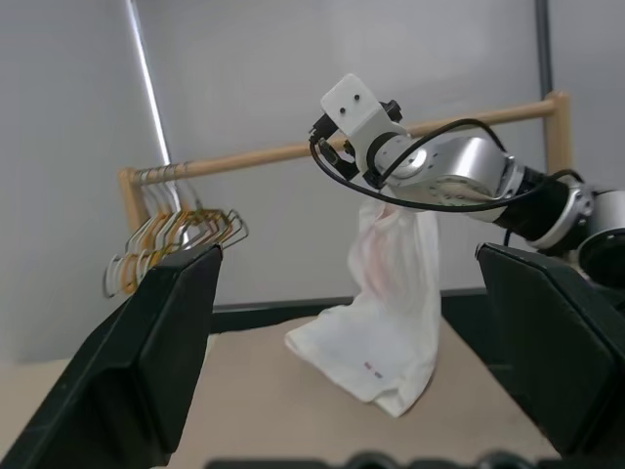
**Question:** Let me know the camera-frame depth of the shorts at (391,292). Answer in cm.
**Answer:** The depth is 64.8 cm.

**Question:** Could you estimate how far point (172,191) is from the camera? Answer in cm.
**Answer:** Depth: 74.6 cm.

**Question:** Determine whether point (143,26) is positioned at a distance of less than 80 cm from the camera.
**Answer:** no

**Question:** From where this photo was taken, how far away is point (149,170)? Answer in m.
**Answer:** Estimated at 0.740 m.

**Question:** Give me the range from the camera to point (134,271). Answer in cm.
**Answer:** 63.9 cm, roughly.

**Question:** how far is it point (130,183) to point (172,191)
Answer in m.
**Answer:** About 0.079 m, straight-line.

